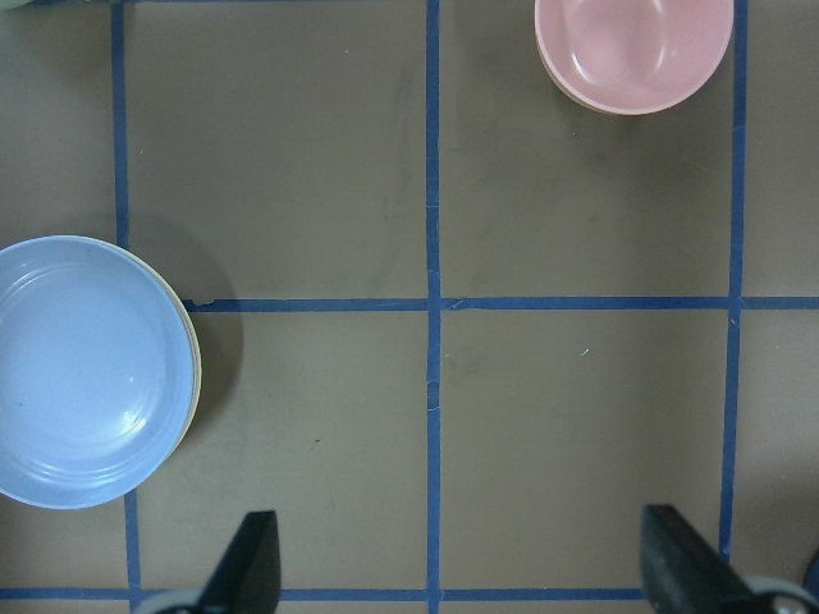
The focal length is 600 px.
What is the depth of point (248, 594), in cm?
11.9
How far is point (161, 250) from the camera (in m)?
0.472
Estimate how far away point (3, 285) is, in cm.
45.7
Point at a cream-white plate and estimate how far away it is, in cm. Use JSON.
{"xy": [195, 367], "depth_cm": 45.0}
